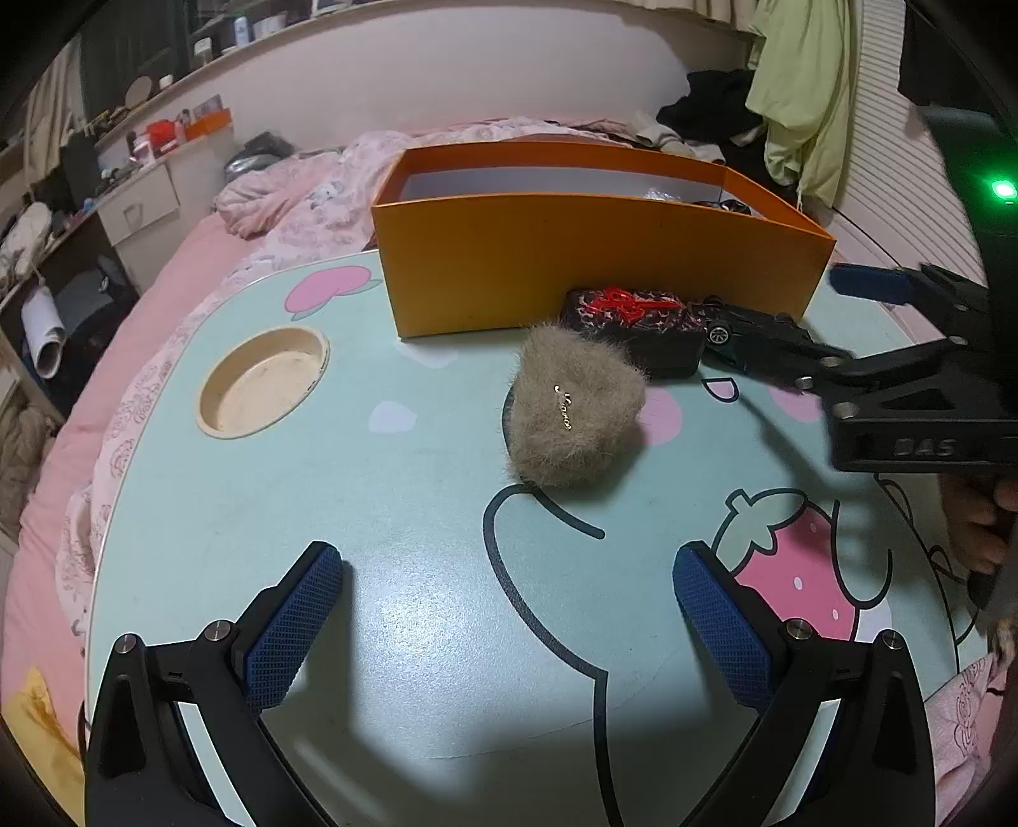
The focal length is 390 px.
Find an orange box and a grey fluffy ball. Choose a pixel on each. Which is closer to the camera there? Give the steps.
Orange box: at (485, 231), depth ≈ 13.2 cm
Grey fluffy ball: at (553, 455), depth ≈ 10.7 cm
Compare the depths: 10.7 < 13.2
Answer: grey fluffy ball
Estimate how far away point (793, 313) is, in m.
0.179
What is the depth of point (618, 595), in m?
0.105
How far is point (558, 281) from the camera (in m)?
0.154
